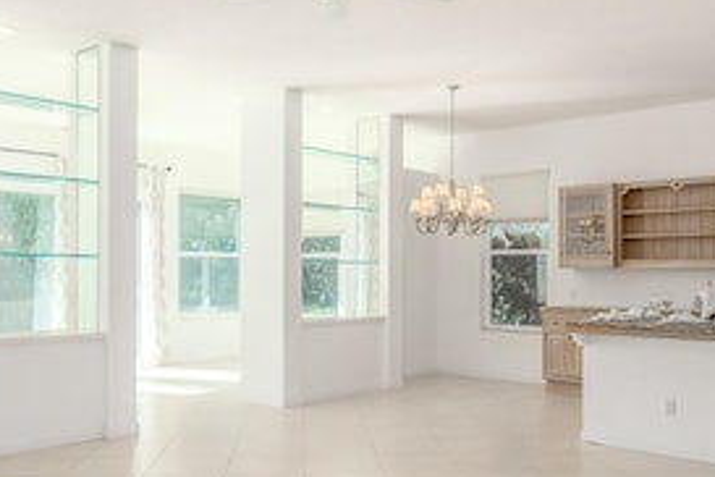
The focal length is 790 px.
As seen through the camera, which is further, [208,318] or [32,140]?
[208,318]

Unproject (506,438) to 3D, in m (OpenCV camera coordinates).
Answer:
(1.21, 1.65, 6.57)

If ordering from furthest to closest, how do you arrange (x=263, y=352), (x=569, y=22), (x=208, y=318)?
(x=208, y=318) → (x=263, y=352) → (x=569, y=22)

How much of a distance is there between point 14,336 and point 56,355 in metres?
0.37

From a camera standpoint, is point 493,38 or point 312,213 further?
point 312,213

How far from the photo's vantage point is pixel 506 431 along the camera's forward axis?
6.89 metres

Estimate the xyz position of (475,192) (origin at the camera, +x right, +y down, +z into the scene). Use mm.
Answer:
(1253, -492, 8679)

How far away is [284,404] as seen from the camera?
7994mm

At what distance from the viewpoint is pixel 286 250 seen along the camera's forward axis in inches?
317

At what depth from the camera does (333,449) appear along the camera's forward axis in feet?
20.0

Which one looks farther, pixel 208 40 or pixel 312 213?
pixel 312 213

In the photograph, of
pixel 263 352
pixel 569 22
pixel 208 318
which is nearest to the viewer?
pixel 569 22

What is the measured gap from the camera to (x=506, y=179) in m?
10.4

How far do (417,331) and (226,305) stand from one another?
11.4 feet

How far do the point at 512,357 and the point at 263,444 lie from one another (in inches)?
183

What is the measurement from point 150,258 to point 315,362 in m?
4.02

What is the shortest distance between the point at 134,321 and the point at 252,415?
1.63 m

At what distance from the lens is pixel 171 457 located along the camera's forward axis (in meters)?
5.75

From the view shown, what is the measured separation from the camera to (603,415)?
21.3ft

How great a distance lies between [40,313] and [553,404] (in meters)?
5.18

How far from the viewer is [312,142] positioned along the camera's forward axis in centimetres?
1073

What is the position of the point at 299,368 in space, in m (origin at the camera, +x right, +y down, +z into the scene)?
(-0.61, 1.35, 8.19)

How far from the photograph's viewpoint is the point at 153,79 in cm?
762
